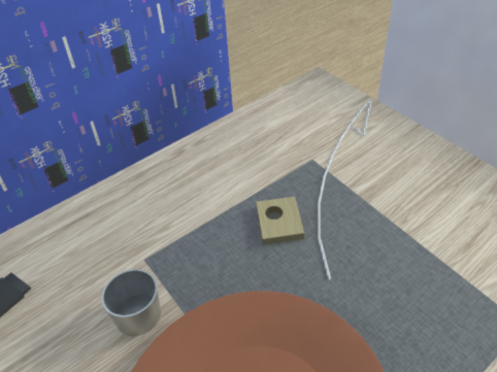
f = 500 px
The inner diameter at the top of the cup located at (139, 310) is 5cm.
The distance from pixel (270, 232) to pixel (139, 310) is 17cm.
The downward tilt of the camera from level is 46°.
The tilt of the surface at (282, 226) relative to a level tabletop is 0°.
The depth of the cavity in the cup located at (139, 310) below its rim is 4cm.
